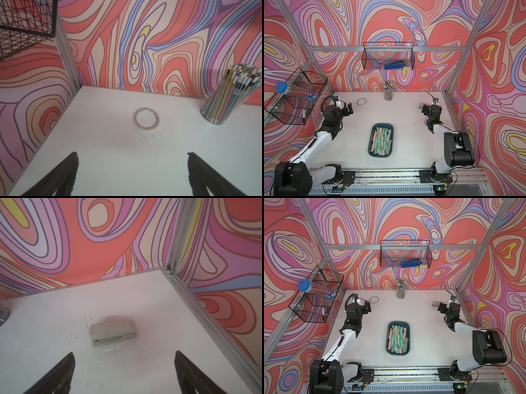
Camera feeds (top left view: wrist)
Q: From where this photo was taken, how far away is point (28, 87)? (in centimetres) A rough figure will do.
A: About 32 cm from the camera.
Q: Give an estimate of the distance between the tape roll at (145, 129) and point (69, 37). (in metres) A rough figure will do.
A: Somewhere around 0.42 m.
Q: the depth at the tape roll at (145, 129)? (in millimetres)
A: 361 mm, roughly.
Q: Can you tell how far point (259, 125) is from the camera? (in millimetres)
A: 398 mm from the camera.
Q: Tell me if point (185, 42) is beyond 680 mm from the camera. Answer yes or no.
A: no
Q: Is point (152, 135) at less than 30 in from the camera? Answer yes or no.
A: yes
